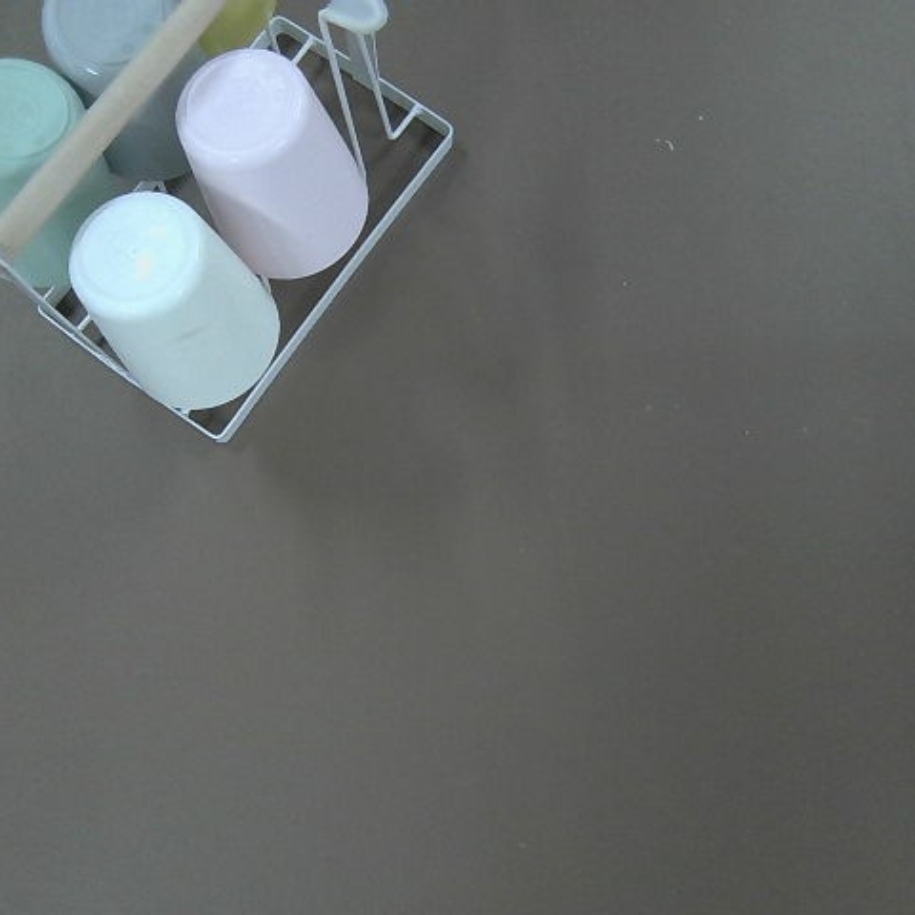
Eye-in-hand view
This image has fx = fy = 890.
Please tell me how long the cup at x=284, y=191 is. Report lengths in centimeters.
Approx. 10 centimeters.
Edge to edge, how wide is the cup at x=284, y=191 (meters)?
Approx. 0.06 meters.
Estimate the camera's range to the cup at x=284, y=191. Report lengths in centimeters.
Approx. 37 centimeters.
